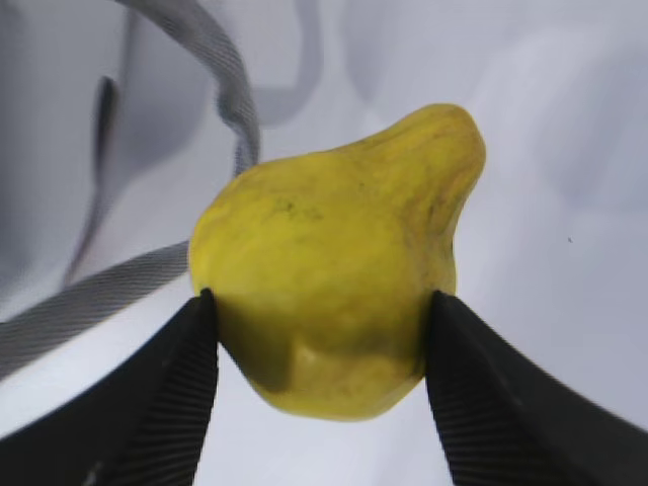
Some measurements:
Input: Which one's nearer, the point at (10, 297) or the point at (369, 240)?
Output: the point at (369, 240)
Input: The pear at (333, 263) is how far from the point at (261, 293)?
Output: around 0.017 metres
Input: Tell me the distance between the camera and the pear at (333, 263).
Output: around 0.106 metres
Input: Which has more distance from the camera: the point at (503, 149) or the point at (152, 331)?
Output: the point at (152, 331)
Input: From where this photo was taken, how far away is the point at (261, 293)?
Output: around 0.107 metres
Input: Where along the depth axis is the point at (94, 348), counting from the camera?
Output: around 0.296 metres
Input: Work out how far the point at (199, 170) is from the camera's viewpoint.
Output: around 0.274 metres
